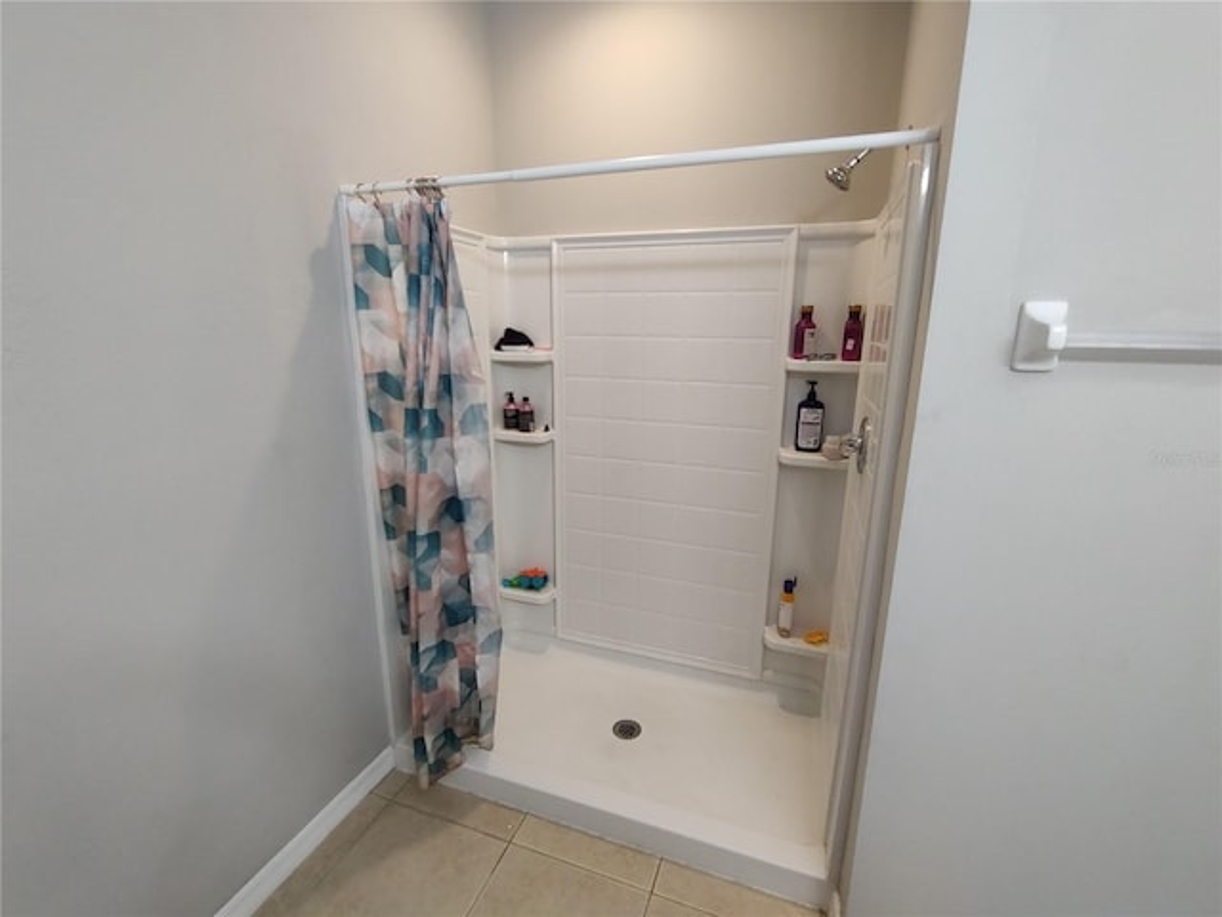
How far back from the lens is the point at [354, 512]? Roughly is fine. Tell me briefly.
About 6 ft from the camera.
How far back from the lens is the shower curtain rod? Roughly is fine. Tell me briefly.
About 5 ft from the camera.
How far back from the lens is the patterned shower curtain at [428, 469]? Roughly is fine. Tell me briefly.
About 6 ft from the camera.
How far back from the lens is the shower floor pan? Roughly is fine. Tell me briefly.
About 7 ft from the camera.
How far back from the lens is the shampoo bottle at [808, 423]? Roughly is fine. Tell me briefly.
About 7 ft from the camera.
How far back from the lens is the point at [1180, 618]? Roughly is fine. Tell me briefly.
About 4 ft from the camera.
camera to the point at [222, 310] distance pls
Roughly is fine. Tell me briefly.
Depth: 5 ft.
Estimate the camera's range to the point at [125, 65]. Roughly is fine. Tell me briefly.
Maybe 4 ft.
